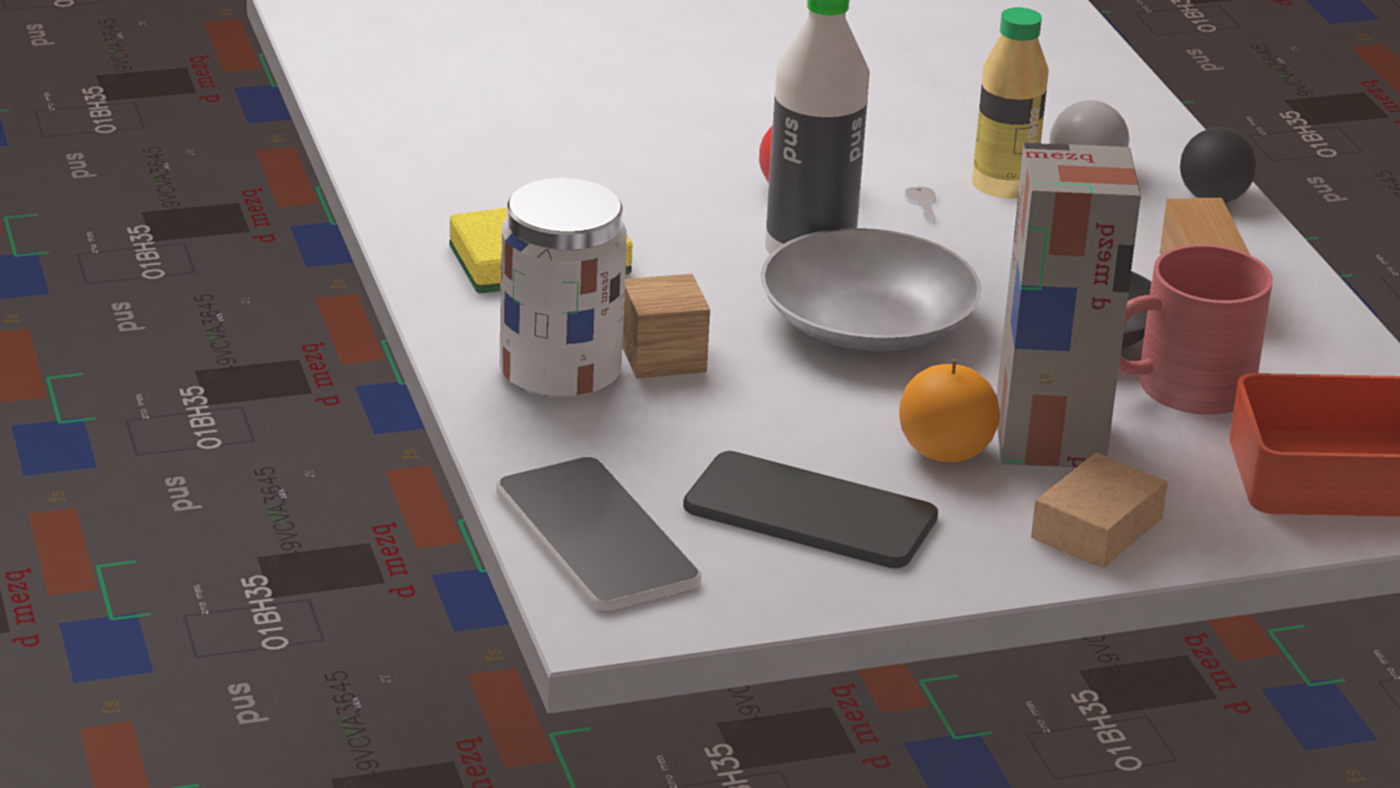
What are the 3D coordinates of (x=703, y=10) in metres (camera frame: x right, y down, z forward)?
(0.003, -0.314, 2.802)

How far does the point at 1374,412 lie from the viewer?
227.4 centimetres

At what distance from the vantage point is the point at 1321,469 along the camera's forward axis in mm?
2179

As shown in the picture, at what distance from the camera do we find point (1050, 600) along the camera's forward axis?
2.101m

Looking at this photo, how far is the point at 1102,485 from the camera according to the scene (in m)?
2.161

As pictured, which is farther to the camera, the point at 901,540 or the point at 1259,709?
the point at 1259,709

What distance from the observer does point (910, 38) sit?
9.105 ft

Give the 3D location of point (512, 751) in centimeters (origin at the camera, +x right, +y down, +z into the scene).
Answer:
(-17.8, 34.0, 325.0)

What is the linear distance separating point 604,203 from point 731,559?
0.269 m

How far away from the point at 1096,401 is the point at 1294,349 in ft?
0.772

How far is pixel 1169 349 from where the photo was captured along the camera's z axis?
7.491 ft

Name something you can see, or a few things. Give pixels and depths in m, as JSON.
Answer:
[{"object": "bowl", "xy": [870, 288], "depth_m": 2.413}, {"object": "key", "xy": [922, 200], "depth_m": 2.531}]

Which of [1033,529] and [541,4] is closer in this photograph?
[1033,529]

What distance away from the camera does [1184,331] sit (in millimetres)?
2269

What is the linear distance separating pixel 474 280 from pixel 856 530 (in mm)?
391

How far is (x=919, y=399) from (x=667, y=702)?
1.177 metres

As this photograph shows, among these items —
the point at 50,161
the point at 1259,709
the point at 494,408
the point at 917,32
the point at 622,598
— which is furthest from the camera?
the point at 50,161

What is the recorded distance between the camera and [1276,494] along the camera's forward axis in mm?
2188
